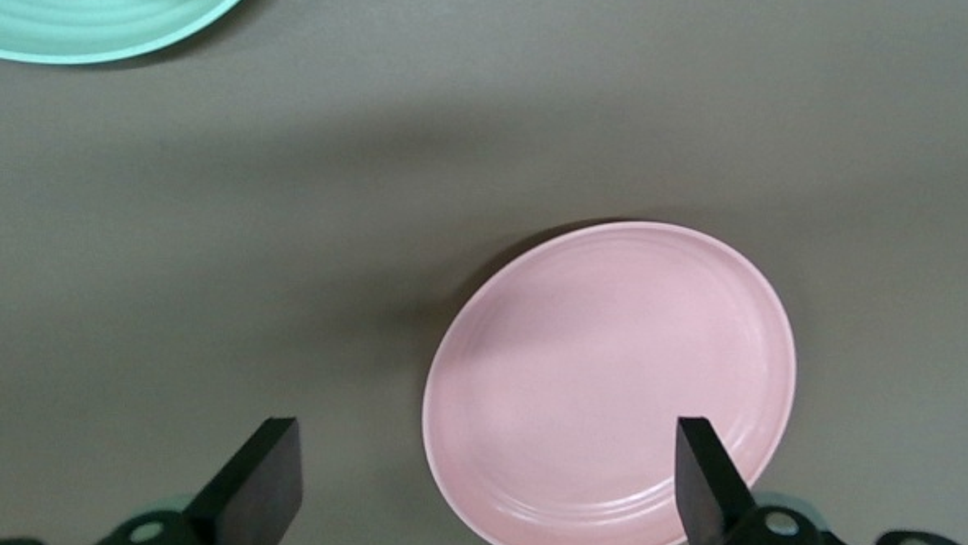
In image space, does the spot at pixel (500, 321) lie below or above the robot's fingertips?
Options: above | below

above

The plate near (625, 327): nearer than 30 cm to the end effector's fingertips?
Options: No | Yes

Yes

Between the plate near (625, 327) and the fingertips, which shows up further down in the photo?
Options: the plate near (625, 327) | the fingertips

the fingertips

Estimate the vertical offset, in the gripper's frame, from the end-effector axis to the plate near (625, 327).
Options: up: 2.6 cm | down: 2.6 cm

down: 2.6 cm

